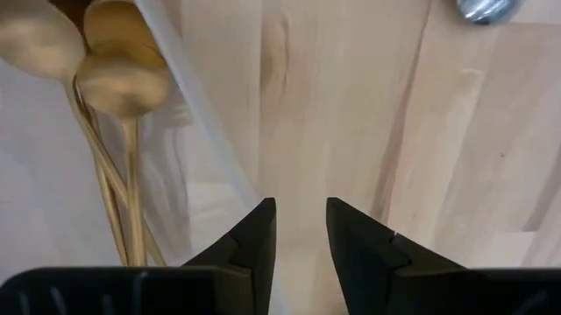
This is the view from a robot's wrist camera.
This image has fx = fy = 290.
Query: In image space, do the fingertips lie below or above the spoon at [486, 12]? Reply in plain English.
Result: In the photo, the fingertips are below the spoon at [486, 12].
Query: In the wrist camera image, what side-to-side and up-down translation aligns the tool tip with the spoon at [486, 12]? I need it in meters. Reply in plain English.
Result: 0.104 meters to the right and 0.077 meters up to line up with the spoon at [486, 12].
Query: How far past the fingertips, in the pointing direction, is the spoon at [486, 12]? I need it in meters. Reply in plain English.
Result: 0.079 meters along the approach axis.
